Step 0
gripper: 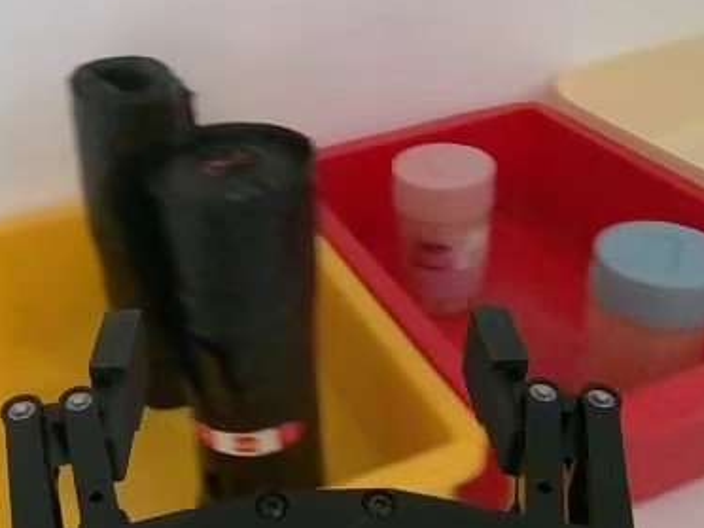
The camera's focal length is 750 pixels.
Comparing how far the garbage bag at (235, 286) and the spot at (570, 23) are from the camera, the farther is the spot at (570, 23).
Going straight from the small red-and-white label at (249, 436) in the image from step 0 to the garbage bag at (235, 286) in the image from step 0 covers 5.9 cm.
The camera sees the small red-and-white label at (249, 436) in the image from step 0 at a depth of 24.1 cm.
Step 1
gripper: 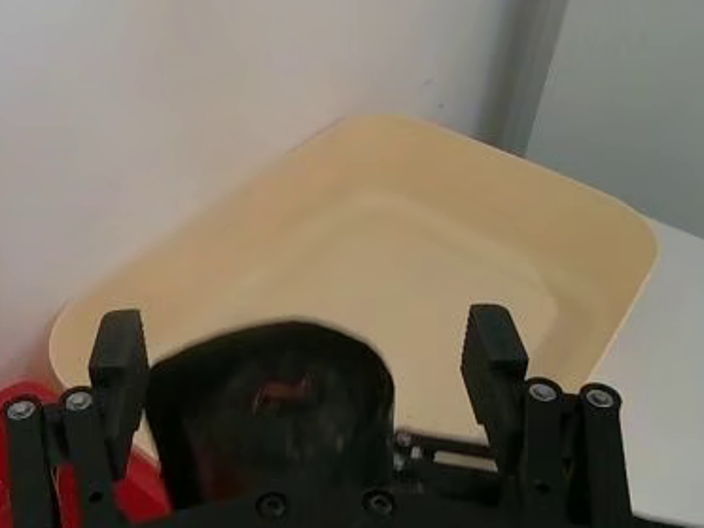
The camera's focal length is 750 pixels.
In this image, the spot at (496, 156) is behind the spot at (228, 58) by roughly 13.5 cm.
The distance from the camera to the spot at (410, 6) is 63.0 cm.
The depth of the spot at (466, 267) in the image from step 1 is 60.6 cm.
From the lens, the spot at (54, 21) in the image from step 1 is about 33.6 cm away.
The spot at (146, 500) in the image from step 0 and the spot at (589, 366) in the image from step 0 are 20.7 cm apart.
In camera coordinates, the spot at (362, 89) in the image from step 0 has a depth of 44.6 cm.
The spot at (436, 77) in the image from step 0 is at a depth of 46.8 cm.
